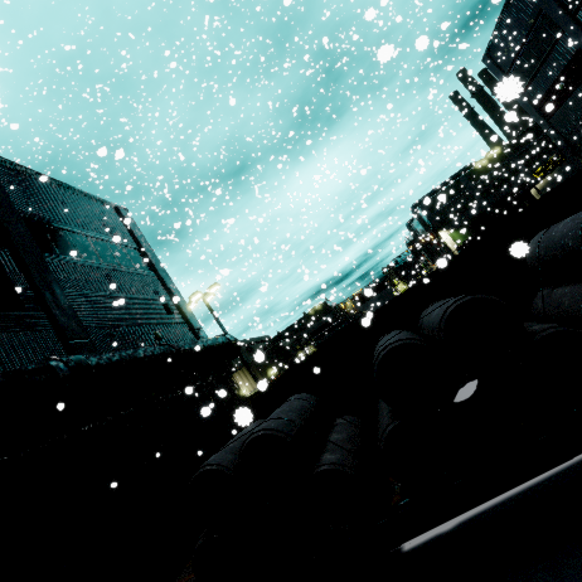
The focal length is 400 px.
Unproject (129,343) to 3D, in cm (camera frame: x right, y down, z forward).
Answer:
(-567, 186, 1370)

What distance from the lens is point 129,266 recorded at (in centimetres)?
1768

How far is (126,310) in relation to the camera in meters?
14.9

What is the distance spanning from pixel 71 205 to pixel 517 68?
104 feet

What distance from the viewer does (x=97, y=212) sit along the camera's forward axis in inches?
712

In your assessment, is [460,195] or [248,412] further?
[460,195]

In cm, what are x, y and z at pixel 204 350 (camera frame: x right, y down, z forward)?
(-328, 229, 1493)

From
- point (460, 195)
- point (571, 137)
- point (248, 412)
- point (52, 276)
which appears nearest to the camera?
point (248, 412)

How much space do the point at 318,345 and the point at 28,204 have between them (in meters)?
12.7

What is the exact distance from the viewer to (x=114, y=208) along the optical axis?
19.9 m

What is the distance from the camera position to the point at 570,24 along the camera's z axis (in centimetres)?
2398

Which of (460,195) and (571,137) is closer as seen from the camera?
(571,137)

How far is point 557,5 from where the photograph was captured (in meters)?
23.9

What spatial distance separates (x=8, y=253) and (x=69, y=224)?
4281mm

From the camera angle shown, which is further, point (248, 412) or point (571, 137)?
point (571, 137)

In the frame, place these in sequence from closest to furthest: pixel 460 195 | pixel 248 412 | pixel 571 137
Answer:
pixel 248 412
pixel 571 137
pixel 460 195

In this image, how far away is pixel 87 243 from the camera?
51.8ft

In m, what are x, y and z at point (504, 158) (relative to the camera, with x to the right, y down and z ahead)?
(36.19, -22.43, 72.02)

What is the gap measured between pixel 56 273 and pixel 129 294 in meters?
3.48

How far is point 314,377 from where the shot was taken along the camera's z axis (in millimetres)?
11894

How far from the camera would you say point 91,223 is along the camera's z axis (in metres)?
16.9

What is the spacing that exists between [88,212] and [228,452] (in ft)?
50.4

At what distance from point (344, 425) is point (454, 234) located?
7291cm
